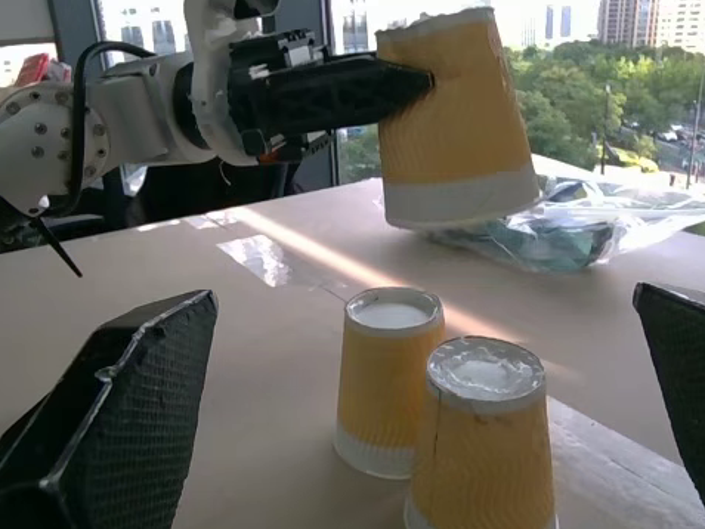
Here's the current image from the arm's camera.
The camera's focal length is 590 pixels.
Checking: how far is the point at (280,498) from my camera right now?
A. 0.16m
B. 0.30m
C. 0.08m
B
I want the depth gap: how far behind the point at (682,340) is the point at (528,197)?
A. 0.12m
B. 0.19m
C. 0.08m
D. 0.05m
B
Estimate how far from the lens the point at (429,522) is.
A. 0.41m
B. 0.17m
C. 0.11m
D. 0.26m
D
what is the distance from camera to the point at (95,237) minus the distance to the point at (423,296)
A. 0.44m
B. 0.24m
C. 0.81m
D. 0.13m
A
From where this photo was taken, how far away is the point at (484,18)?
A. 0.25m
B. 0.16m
A
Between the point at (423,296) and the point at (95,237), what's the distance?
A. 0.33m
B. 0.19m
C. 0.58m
C
